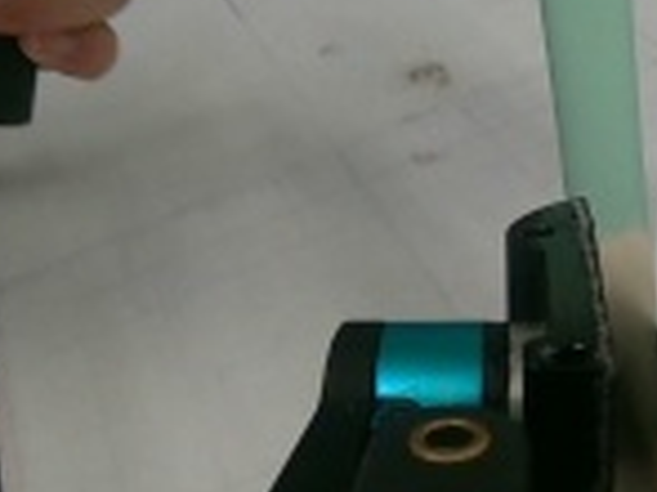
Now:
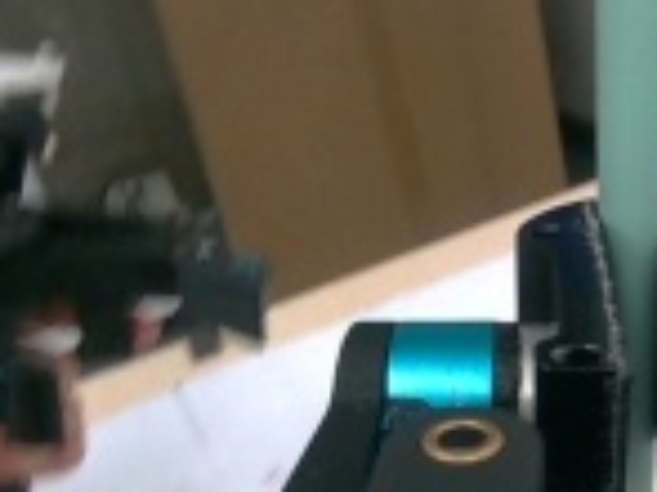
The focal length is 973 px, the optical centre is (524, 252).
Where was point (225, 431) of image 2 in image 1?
[264, 10]
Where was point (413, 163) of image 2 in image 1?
out of view
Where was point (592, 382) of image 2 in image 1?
on the gripper
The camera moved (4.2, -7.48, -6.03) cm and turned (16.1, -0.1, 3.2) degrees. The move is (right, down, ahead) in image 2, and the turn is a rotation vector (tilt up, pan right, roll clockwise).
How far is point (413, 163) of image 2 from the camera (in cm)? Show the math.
Match in image 1: out of view, so can't triangulate
Estimated depth ≈ 215.3 cm
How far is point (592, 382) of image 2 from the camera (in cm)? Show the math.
Match in image 1: it moves with the camera, so can't triangulate
Estimated depth ≈ 7.8 cm
